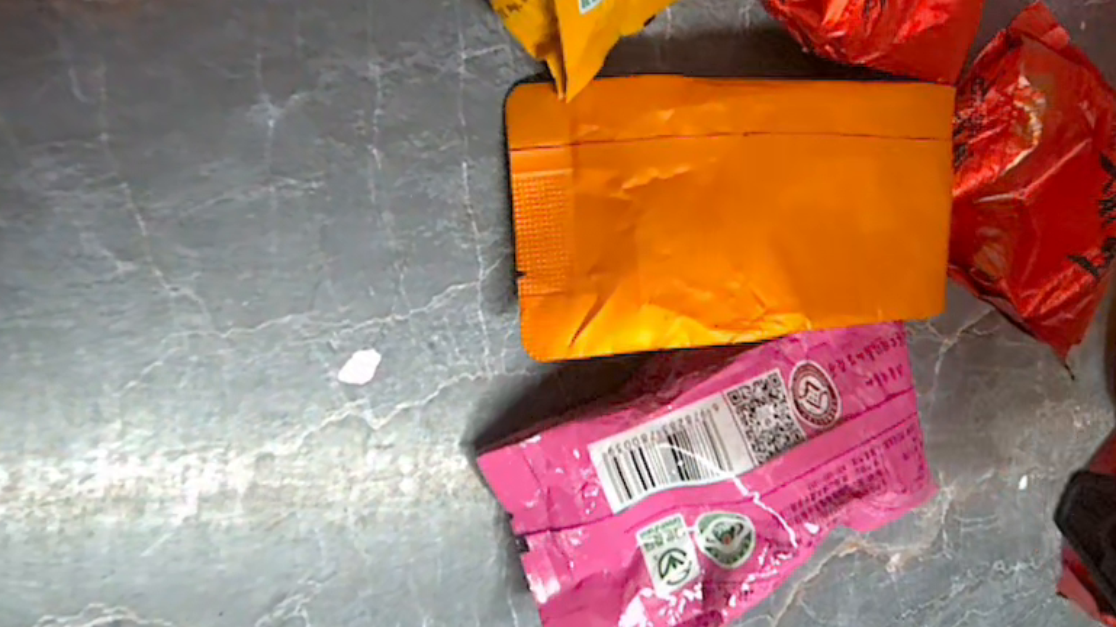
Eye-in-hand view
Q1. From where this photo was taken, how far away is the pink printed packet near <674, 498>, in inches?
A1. 8.5in

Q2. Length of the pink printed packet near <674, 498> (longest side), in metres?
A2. 0.102m

